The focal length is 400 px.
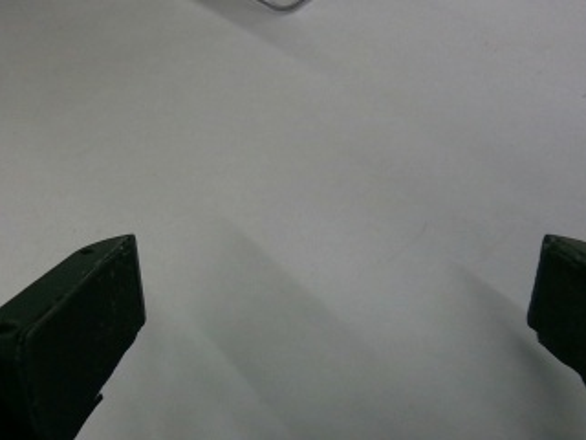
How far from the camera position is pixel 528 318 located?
3.91 inches

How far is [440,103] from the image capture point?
5.76 inches

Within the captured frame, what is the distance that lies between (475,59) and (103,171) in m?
0.149

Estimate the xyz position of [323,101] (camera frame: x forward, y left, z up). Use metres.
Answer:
(0.153, -0.012, 0.045)

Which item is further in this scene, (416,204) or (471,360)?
(416,204)

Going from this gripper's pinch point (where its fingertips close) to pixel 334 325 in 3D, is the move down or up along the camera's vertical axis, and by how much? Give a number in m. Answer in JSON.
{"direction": "down", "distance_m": 0.021}

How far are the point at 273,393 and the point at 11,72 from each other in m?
0.185

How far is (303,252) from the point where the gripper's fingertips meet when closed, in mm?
13

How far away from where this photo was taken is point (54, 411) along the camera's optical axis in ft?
0.197

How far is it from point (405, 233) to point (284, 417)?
0.063 metres

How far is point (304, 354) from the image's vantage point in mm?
108

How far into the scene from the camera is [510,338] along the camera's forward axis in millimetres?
104

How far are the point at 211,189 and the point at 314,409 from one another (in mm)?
77

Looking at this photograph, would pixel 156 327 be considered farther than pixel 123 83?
No

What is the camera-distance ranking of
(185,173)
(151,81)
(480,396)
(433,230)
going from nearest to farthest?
(480,396), (433,230), (185,173), (151,81)

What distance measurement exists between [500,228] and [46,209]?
0.499 ft

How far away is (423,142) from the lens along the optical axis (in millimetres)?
138

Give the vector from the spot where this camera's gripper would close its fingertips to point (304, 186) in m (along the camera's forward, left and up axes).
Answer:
(0.022, 0.006, 0.020)

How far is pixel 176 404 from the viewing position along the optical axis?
0.105 metres

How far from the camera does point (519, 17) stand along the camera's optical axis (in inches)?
6.49

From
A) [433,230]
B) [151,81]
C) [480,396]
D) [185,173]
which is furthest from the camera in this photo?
[151,81]

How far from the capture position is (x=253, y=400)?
0.339 ft

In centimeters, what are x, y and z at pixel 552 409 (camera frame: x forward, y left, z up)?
(9.5, -6.3, -4.6)

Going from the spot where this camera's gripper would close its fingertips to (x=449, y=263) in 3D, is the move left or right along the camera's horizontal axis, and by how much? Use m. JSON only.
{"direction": "right", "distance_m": 0.036}

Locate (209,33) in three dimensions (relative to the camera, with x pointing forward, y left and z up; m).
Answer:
(0.181, 0.038, 0.085)

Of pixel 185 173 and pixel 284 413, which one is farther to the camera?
pixel 185 173

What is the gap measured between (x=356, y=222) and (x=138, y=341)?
2.90 inches
